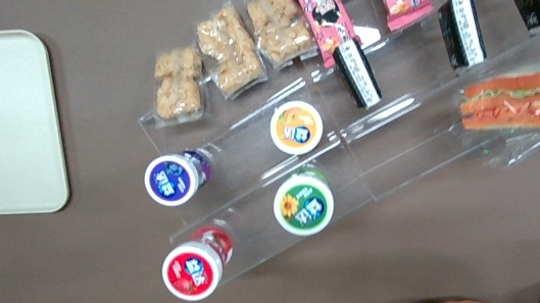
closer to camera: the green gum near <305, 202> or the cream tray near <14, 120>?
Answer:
the green gum
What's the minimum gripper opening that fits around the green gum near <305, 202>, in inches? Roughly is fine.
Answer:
2 inches
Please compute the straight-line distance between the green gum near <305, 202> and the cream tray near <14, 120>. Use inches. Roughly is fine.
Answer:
20 inches
